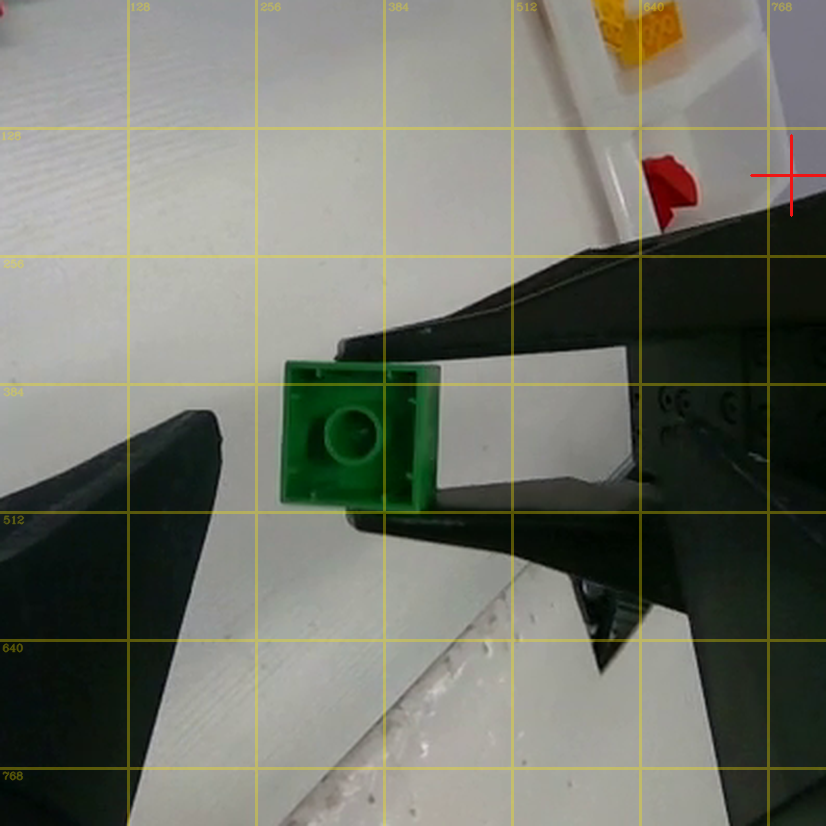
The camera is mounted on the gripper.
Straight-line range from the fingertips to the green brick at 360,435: 42 mm.
